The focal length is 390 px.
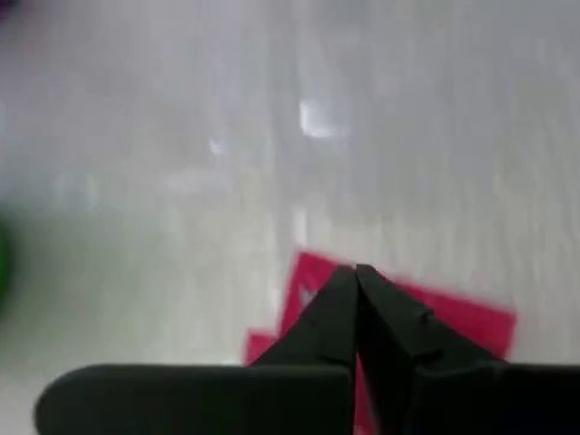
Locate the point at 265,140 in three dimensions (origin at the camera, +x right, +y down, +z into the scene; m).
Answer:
(-0.014, -0.044, 0.227)

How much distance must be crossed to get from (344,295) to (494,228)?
137 mm

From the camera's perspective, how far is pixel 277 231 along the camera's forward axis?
212mm

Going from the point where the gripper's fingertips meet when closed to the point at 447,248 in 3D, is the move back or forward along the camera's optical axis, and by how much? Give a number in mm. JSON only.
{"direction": "forward", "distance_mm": 81}

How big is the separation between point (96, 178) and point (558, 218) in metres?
0.259

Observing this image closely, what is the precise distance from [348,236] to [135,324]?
12.5 centimetres

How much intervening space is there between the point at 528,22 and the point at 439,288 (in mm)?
156

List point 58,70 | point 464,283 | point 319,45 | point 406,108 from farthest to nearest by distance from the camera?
point 58,70 > point 319,45 > point 406,108 > point 464,283

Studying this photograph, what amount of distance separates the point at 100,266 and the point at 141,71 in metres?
0.125

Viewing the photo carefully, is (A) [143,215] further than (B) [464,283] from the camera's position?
Yes

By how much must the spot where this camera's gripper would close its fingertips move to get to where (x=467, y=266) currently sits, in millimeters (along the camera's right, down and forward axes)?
(68, 4, 77)

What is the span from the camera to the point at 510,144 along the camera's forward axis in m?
0.194

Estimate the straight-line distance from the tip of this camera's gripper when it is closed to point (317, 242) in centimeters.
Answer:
9.8

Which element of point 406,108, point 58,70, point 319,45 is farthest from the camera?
point 58,70

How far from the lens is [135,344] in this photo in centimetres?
21.6

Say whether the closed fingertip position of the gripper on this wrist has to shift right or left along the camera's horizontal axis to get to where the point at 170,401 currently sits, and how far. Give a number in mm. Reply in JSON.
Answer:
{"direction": "left", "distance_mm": 30}

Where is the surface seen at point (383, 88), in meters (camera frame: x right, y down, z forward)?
(0.053, -0.073, 0.218)

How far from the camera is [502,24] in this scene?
0.210m

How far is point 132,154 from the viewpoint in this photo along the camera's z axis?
246 mm

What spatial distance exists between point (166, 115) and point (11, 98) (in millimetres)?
118

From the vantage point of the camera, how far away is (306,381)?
0.034 metres

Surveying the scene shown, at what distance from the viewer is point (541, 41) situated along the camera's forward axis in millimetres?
203

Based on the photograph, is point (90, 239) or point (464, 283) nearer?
point (464, 283)

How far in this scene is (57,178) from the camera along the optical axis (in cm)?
25.4

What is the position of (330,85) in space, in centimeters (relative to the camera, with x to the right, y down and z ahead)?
(2.4, -7.6, 22.6)

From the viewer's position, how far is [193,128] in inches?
9.44

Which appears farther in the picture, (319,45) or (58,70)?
(58,70)
